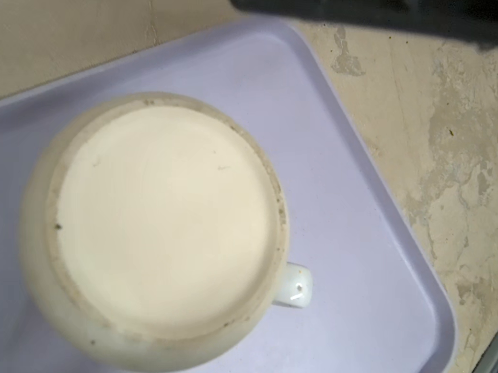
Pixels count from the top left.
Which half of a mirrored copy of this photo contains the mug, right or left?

right

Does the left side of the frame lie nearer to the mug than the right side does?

yes

